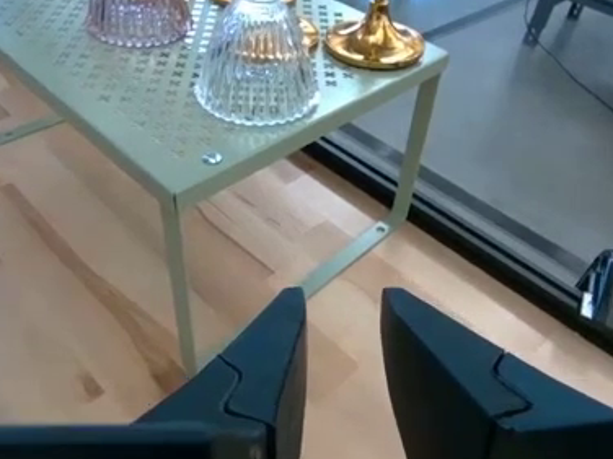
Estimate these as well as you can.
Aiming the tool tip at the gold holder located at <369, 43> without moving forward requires 29 millimeters to the right and 47 millimeters up.
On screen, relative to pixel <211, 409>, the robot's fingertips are higher.
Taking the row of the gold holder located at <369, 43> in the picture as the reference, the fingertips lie below it.
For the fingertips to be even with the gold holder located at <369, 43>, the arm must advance 255 millimeters.
